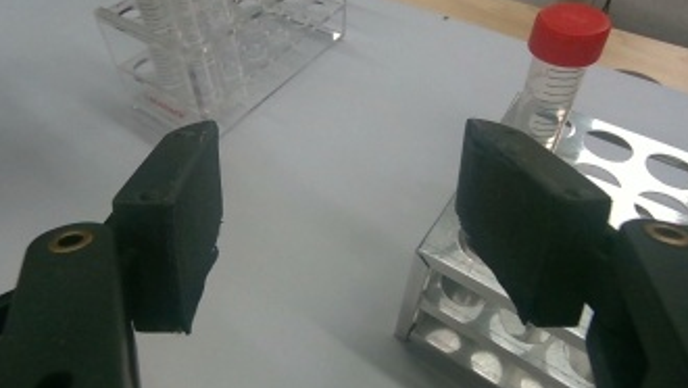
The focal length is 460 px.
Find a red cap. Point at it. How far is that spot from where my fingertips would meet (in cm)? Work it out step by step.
Where the fingertips would meet: pixel (343, 184), depth ~ 11.2 cm
Red cap: pixel (570, 28), depth ~ 13.3 cm
Ahead = object depth - fingertip depth = 13.3 - 11.2 = 2.1 cm
Right of the fingertips ~ 6.8 cm
Down from the fingertips ~ -4.5 cm
Distance = sqrt(ahead**2 + right**2 + down**2) = sqrt(2.1**2 + 6.8**2 + (-4.5)**2) = 8.4 cm
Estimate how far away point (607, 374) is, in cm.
6.7
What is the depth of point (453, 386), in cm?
19.0
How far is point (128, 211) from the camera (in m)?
0.07
